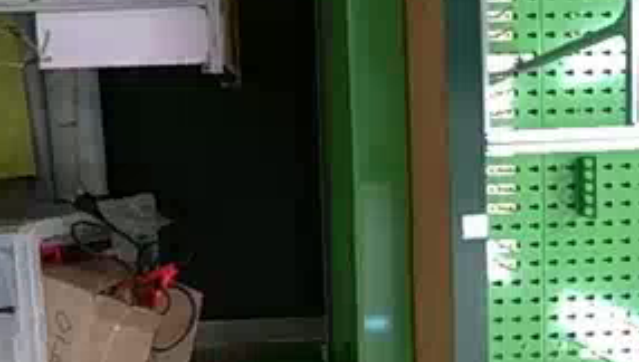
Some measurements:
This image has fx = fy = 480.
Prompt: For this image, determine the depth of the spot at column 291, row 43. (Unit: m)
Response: roughly 1.28 m

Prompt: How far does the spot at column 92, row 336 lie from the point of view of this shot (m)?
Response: roughly 0.69 m

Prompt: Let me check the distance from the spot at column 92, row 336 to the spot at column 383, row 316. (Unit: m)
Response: roughly 0.44 m

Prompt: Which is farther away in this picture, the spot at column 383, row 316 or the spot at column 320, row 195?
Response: the spot at column 320, row 195

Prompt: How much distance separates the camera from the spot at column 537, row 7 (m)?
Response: roughly 1.27 m

